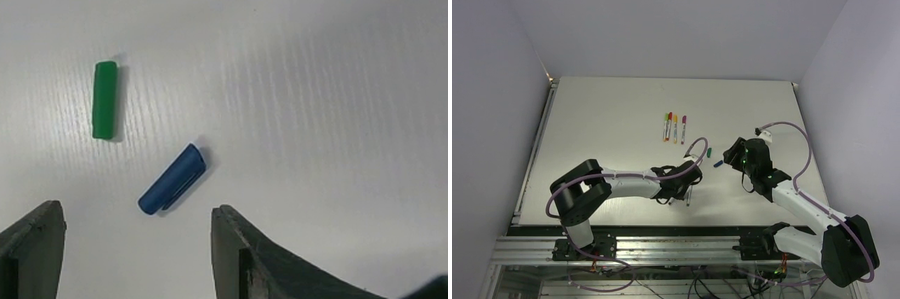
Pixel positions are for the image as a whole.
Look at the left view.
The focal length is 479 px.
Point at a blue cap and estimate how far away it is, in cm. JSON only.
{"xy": [172, 180], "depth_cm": 23.8}
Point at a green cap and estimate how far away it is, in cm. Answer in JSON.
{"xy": [105, 98], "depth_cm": 25.7}
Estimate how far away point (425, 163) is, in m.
0.20
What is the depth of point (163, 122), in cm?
25.0
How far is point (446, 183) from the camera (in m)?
0.19
